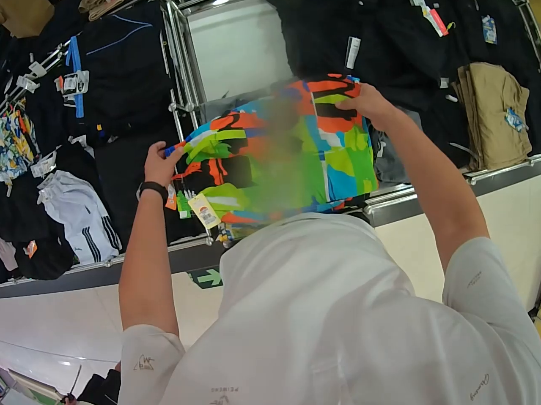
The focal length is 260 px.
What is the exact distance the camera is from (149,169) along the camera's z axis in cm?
51.6

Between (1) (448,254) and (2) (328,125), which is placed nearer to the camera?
(1) (448,254)

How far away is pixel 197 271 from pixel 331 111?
145.4 cm

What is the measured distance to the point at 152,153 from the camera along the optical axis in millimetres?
537

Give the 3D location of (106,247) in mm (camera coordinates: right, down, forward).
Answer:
(-540, 141, 727)

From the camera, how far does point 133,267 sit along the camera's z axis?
373 mm

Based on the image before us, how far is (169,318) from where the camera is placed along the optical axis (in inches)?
13.46

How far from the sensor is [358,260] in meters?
0.30

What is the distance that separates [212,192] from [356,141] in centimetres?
34.6

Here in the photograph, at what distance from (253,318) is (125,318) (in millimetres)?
216

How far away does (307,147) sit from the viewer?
1.882 ft

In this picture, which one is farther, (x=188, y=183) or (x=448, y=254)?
(x=188, y=183)

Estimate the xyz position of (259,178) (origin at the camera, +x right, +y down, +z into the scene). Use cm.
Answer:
(-2.7, -5.7, 62.0)

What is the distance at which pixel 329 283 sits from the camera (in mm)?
274

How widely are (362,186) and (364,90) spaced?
0.698 feet

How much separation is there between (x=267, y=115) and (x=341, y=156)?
0.622 feet

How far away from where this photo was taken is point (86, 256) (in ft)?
2.47

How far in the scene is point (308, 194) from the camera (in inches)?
23.86

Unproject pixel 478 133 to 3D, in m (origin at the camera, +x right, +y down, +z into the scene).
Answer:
(0.680, -0.236, 0.632)

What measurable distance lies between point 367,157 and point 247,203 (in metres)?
0.30
